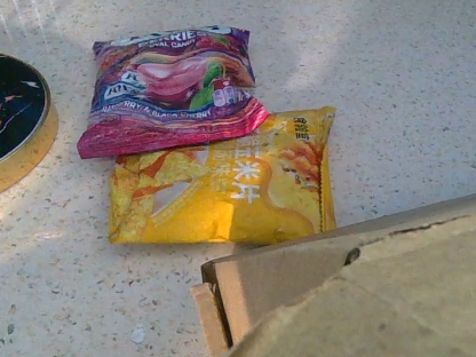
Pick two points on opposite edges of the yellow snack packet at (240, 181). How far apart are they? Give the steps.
Actual size ≈ 13.5 cm
Edges: (111, 198), (328, 171)
Apparent size = √((328 − 111)² + (198 − 171)²) = 219 px
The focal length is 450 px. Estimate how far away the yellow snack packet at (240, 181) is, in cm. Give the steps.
Depth = focal length × actual size / apparent size = 450 × 13.5 / 219 = 27.7 cm
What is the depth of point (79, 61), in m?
0.377
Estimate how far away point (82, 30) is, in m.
0.408
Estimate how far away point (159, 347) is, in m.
0.227
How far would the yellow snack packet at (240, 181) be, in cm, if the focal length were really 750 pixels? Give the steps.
Depth = focal length × actual size / apparent size = 750 × 13.5 / 219 = 46.2 cm
